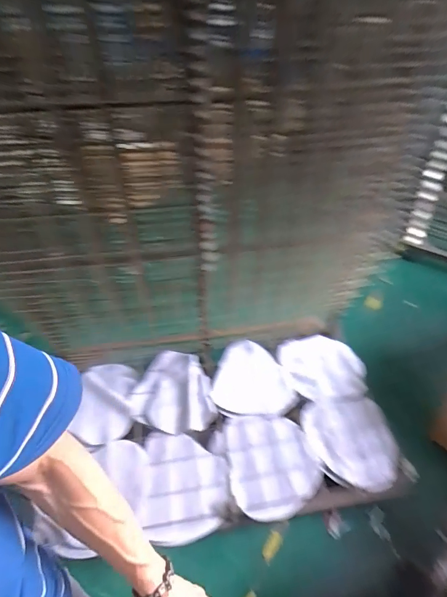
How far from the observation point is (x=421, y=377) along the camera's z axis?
6.628 feet

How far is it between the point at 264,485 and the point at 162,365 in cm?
62.8

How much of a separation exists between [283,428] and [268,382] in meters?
0.197

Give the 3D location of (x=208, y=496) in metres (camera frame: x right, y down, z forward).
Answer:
(-0.048, 0.629, 1.131)

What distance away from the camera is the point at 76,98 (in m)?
0.752

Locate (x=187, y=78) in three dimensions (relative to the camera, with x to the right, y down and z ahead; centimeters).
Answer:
(-7.5, -45.8, 74.0)

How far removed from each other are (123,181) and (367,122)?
65.5cm

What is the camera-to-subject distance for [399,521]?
1201 mm

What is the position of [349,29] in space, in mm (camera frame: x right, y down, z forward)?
(262, -559, 740)

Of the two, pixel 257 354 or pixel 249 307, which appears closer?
pixel 249 307

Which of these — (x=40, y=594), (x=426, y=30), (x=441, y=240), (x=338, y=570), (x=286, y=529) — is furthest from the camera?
(x=441, y=240)

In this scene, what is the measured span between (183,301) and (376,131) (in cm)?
72.8

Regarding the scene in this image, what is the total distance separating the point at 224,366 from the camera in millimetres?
1485

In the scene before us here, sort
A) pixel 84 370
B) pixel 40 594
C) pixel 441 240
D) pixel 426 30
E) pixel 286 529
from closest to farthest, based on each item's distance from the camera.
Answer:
pixel 40 594, pixel 426 30, pixel 286 529, pixel 84 370, pixel 441 240

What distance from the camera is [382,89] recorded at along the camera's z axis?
82.7 centimetres

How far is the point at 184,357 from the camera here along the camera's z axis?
154.0 centimetres

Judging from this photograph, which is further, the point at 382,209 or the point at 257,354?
the point at 257,354

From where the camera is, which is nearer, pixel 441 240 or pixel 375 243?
pixel 375 243

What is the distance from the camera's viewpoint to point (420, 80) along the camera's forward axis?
818 mm

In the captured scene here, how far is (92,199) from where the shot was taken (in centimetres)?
100.6

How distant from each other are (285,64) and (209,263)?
482 millimetres

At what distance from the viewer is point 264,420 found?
1325 millimetres

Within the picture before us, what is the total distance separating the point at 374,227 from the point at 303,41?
1.765 feet
